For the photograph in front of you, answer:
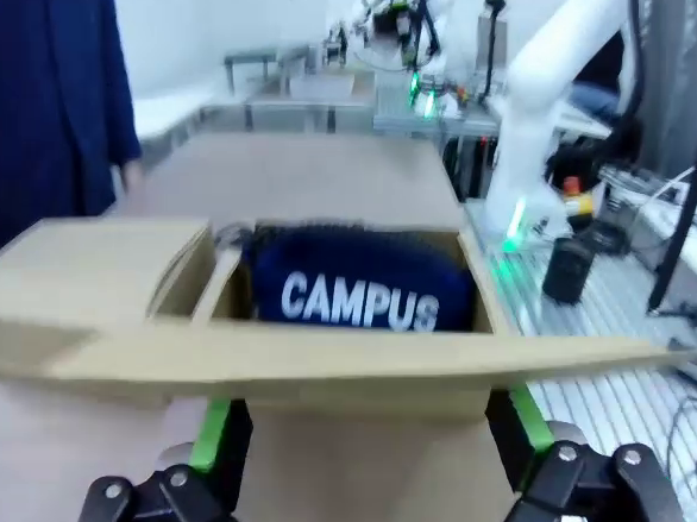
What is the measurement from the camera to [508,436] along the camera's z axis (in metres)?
0.113

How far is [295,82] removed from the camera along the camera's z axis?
90.10 inches

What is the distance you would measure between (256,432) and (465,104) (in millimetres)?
2133

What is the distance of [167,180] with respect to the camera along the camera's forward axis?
0.769m

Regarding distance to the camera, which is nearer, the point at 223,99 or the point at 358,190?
the point at 358,190

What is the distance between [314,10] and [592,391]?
3.570m

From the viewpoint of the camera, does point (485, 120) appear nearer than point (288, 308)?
No

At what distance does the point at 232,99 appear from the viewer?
6.400ft

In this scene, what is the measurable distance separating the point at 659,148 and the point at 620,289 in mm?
2924

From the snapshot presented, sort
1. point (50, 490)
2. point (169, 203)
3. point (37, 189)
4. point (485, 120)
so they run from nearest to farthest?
point (50, 490) < point (37, 189) < point (169, 203) < point (485, 120)

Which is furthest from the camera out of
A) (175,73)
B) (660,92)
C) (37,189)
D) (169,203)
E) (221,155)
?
(175,73)

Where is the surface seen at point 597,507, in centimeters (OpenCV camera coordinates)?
(6.2, 6.0, 8.1)

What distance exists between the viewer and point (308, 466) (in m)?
0.299

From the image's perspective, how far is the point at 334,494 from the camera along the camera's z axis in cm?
28.1

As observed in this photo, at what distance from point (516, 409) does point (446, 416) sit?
25.0 centimetres

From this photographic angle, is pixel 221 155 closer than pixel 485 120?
Yes

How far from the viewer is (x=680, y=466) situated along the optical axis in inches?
16.04

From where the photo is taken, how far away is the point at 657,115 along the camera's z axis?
2.662 metres

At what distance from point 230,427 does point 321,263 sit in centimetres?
29.2

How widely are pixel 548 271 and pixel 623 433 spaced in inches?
13.12

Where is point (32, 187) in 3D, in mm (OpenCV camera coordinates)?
(-483, -118, 531)

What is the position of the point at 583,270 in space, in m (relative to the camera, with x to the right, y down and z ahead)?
(0.410, 0.014, 0.677)

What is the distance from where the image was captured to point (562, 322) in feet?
2.178
